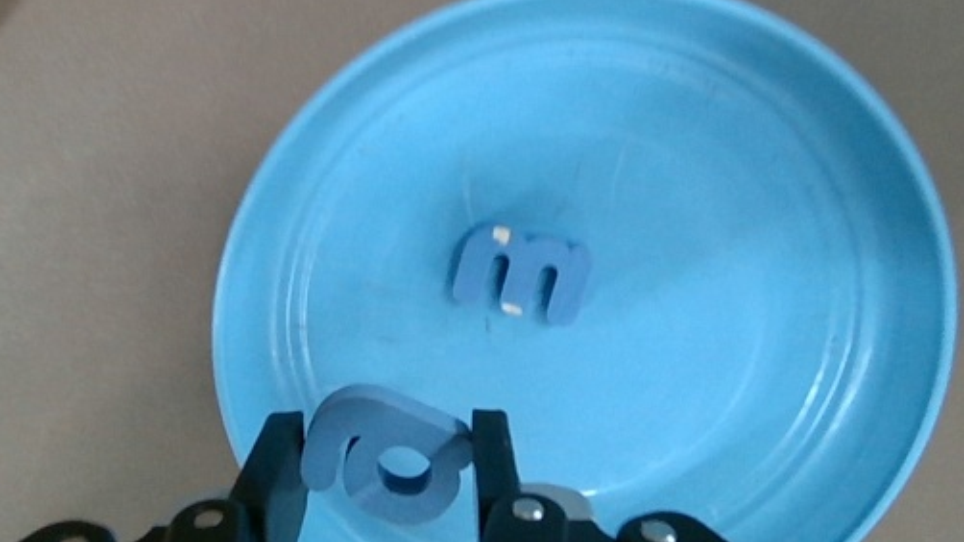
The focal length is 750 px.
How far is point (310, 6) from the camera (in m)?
0.21
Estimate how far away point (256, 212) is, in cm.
19.6
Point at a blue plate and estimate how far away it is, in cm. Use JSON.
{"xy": [747, 369], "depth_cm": 22.1}
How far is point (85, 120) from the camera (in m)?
0.21
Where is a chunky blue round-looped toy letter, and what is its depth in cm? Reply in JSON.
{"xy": [363, 418], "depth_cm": 14.7}
